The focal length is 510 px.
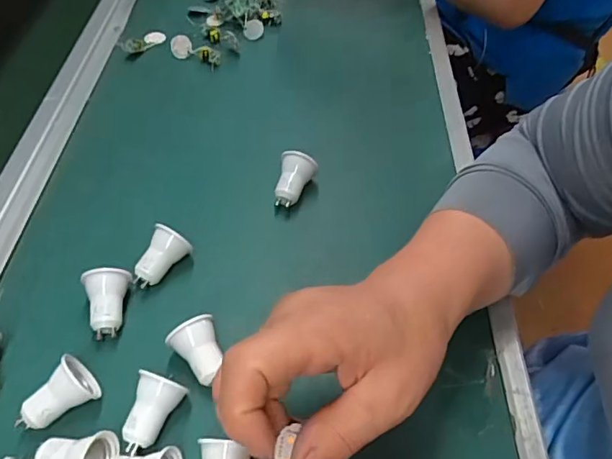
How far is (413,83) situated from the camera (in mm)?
656

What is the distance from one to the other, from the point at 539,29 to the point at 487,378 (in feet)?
1.86

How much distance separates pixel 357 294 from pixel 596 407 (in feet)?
0.88

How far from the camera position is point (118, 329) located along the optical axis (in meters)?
0.36

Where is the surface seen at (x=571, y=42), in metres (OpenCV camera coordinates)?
(0.398, -0.281, 0.764)

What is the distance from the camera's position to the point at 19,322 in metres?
0.37

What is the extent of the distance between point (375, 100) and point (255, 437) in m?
0.52

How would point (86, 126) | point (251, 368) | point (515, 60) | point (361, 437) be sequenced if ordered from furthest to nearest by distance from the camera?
point (515, 60)
point (86, 126)
point (361, 437)
point (251, 368)

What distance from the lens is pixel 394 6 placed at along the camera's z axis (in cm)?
63.9

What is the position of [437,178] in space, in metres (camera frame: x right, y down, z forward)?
(0.181, -0.071, 0.702)

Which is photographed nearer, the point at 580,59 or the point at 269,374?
the point at 269,374

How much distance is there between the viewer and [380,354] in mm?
231

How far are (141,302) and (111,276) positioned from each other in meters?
0.03

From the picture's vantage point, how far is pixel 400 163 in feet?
2.24

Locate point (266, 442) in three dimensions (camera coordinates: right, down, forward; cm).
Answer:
(-1.6, 8.6, 20.5)

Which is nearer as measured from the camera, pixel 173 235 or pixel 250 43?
pixel 173 235

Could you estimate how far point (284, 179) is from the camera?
427 millimetres

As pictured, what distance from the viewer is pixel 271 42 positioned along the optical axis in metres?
0.60

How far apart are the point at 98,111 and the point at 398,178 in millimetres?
381

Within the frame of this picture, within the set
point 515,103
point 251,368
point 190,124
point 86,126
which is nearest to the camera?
point 251,368

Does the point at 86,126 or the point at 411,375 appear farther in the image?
the point at 86,126

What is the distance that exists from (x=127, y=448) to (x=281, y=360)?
15.4 cm

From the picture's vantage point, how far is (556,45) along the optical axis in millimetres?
753
